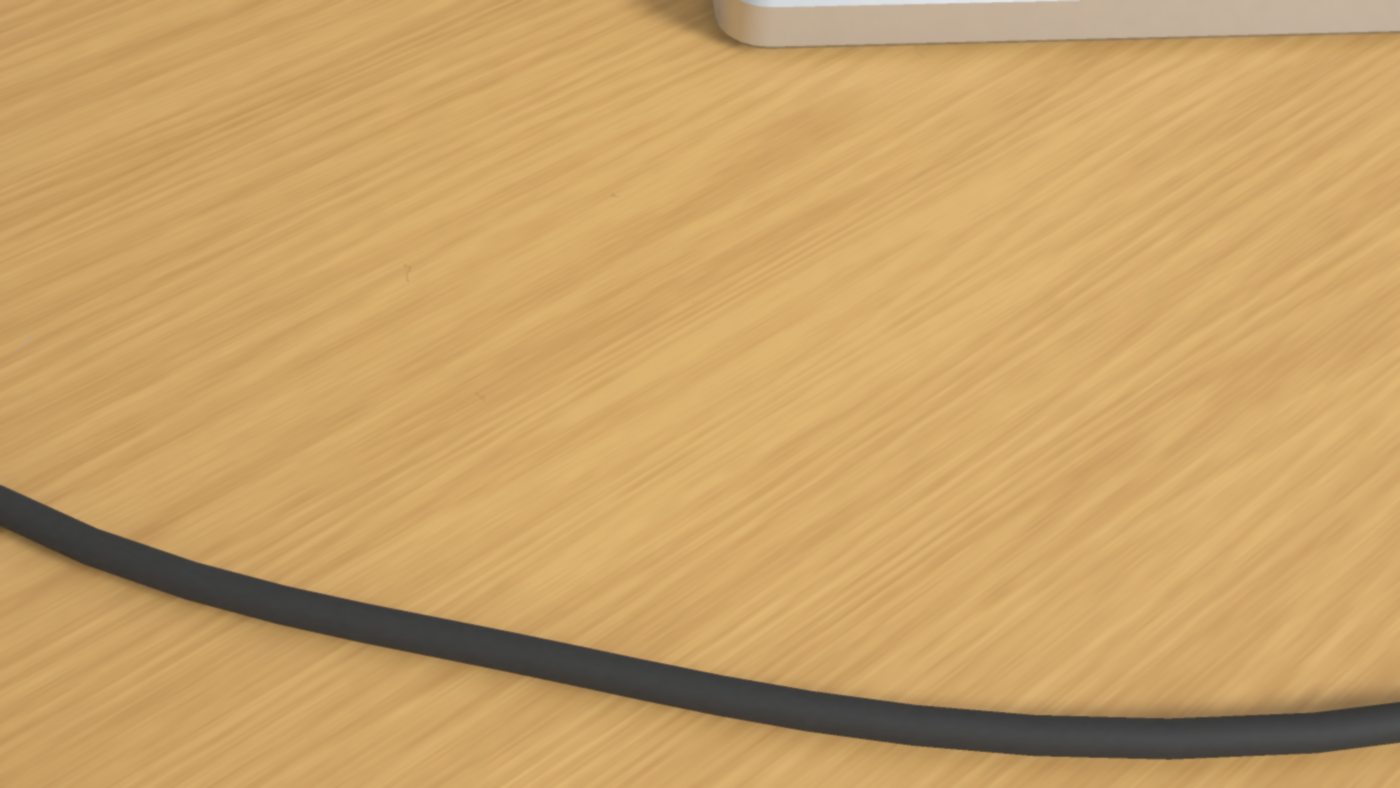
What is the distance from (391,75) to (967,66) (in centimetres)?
9.7

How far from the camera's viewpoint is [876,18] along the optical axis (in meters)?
0.272

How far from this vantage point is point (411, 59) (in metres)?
0.272

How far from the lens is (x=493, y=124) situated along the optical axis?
26.2 centimetres

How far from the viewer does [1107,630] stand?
203mm

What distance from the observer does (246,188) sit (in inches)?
9.83

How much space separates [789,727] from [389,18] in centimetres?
15.1

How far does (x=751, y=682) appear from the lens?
0.191 meters

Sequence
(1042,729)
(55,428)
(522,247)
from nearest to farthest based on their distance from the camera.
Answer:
(1042,729), (55,428), (522,247)

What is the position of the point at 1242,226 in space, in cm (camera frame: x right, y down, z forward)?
(8.5, -2.6, 25.3)

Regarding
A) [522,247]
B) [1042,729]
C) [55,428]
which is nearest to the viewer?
[1042,729]

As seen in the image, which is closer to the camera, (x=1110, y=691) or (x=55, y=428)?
(x=1110, y=691)

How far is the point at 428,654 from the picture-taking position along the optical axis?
0.194 meters

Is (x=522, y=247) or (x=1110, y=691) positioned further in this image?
(x=522, y=247)

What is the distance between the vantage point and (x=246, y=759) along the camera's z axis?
0.612 feet

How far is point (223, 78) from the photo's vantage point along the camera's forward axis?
0.267 m

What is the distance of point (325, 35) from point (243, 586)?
4.56 inches

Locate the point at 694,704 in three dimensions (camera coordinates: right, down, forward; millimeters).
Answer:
(-1, 36, 190)

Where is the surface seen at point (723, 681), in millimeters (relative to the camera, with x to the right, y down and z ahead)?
(3, 34, 190)

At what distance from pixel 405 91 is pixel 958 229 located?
93 mm

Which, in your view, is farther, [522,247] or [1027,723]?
[522,247]

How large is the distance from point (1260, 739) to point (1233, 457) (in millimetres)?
47
